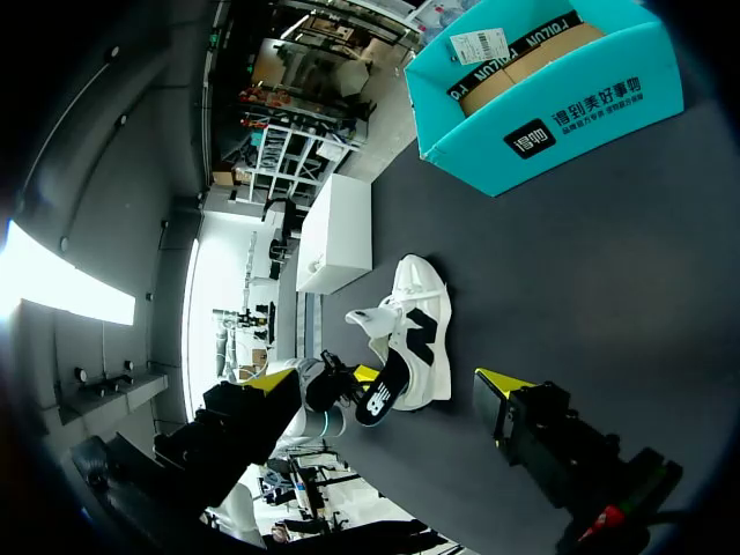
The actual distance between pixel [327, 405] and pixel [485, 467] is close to 313 millimeters.
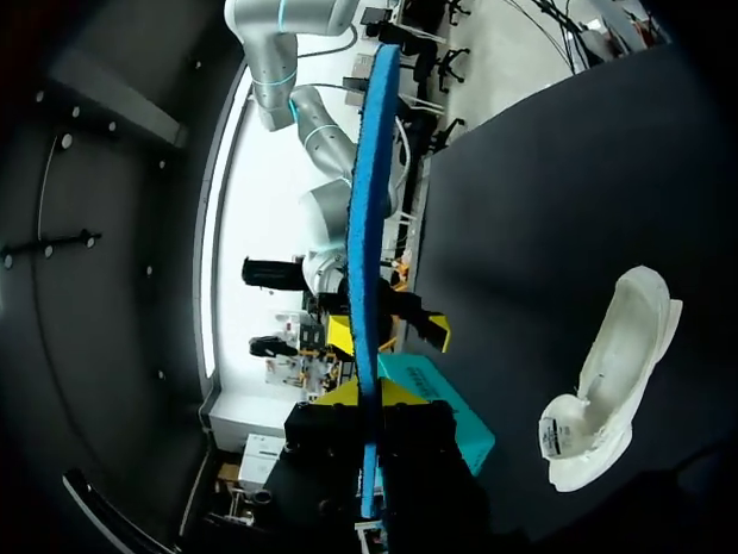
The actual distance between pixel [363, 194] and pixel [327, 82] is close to 3850 millimeters.
